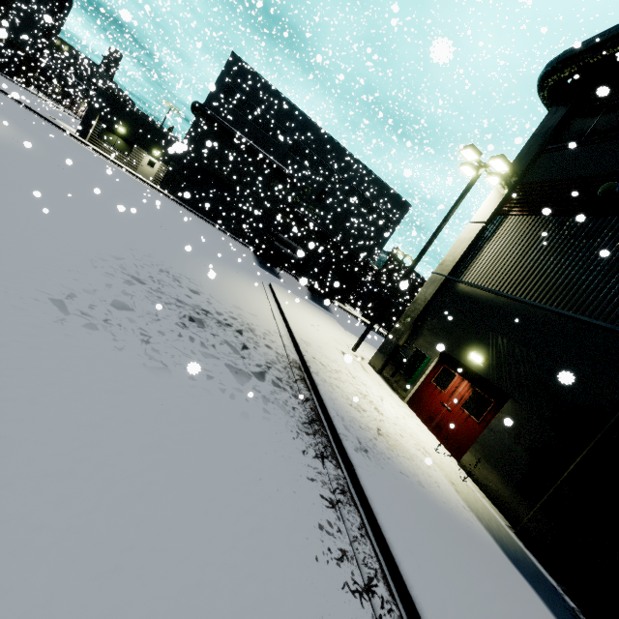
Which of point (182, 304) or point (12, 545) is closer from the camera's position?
point (12, 545)

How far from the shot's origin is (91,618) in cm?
196

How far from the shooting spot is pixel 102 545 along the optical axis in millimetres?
2340

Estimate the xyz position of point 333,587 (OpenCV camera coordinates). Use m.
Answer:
(0.24, 2.85, 3.17)

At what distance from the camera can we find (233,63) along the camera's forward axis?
99.2 feet

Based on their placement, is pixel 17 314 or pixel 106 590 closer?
pixel 106 590

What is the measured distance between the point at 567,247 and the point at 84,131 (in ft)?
126

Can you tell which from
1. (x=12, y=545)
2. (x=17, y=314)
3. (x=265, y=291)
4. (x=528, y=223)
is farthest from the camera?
(x=265, y=291)

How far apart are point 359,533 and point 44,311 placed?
5224 millimetres

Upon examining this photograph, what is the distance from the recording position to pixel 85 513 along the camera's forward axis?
97.0 inches

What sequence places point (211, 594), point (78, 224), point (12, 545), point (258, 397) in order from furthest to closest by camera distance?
point (78, 224) → point (258, 397) → point (211, 594) → point (12, 545)

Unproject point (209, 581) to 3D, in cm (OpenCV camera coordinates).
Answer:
(-83, 224, 255)

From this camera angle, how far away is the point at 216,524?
120 inches

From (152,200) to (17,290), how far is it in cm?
2020

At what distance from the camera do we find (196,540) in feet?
9.16

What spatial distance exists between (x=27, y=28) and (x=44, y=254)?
71.9 m

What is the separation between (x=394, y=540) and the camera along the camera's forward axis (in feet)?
12.9

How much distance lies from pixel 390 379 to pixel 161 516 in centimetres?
1083

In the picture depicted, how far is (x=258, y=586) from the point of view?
108 inches

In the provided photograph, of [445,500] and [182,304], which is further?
[182,304]

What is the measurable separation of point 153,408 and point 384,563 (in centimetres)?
344

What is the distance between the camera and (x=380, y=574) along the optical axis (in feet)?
11.8

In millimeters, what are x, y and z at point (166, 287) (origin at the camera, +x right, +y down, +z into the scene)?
(-3731, -569, 8094)
